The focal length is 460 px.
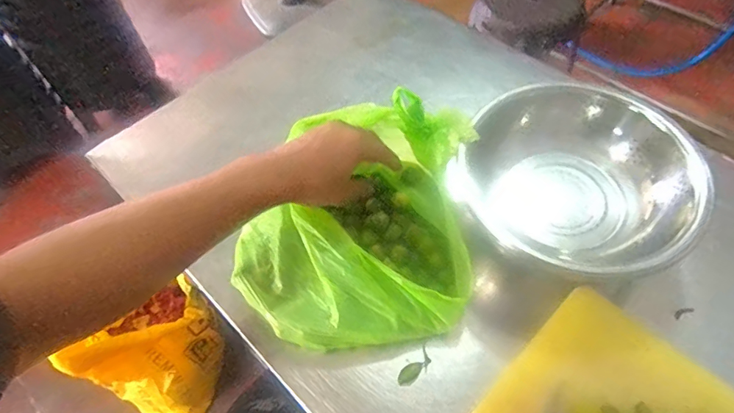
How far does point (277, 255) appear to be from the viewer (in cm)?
51.3

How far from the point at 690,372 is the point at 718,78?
1.41 metres

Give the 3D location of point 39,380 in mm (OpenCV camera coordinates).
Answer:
(-846, 449, 1200)

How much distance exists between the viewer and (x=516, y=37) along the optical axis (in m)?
1.32

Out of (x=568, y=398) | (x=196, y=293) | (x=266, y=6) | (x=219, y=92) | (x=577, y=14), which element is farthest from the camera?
(x=266, y=6)

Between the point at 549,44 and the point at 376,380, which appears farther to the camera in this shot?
the point at 549,44

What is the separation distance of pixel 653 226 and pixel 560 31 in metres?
1.03

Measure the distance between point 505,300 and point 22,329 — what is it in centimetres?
47.2

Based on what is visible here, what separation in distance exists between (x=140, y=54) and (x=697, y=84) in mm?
1864

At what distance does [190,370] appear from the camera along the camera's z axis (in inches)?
42.13

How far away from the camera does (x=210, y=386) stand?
1.15 metres

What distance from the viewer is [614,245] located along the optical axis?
19.44 inches

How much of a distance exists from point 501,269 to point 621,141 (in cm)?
19.1

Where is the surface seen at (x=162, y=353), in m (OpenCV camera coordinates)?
(-0.435, 0.311, 0.986)

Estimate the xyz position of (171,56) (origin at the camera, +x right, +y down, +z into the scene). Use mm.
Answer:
(-814, -627, 1937)

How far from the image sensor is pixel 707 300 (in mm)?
521

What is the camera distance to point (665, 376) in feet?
1.45

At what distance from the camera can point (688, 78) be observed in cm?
151.5

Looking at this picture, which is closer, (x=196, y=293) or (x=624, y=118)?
(x=624, y=118)

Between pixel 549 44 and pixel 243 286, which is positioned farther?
pixel 549 44

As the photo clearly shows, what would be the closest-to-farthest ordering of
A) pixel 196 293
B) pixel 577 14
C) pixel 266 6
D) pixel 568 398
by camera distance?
pixel 568 398 < pixel 196 293 < pixel 577 14 < pixel 266 6

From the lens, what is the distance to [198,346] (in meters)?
1.09

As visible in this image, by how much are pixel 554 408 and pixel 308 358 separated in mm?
247
